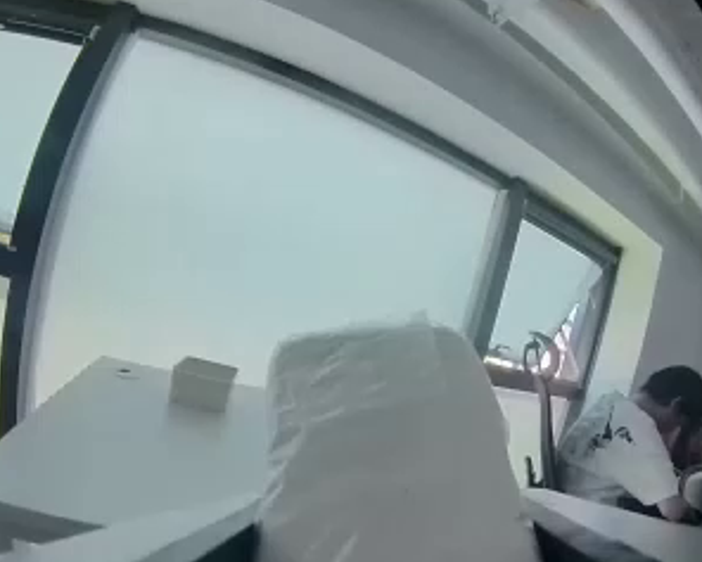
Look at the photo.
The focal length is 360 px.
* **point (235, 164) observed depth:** 4.0 feet
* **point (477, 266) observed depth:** 5.2 feet
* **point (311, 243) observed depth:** 4.4 feet
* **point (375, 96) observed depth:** 4.1 feet
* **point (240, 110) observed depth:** 4.0 feet
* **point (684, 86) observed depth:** 2.7 feet
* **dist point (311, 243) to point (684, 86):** 4.6 feet
